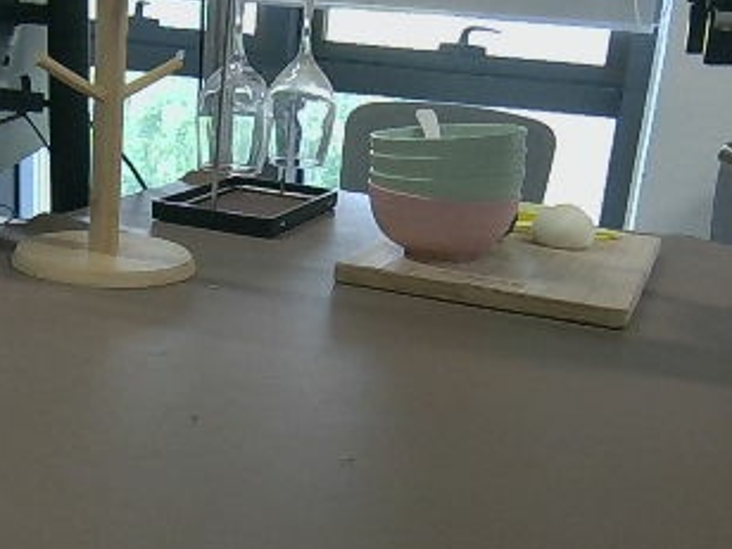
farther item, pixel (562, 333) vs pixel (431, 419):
pixel (562, 333)
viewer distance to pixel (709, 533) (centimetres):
51.7
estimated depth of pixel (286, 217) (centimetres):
107.3
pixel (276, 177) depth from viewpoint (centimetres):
122.6
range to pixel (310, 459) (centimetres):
55.1
